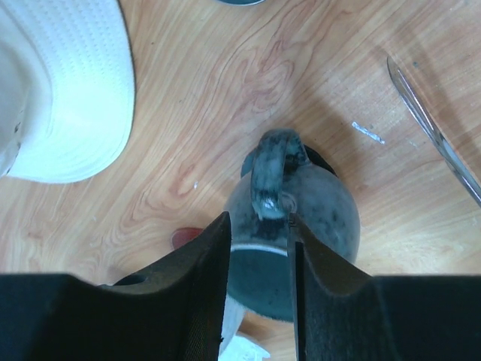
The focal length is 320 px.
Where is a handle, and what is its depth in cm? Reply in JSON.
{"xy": [279, 154], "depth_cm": 16.4}
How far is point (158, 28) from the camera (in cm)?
20.5
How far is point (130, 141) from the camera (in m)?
0.277
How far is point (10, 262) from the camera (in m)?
0.527
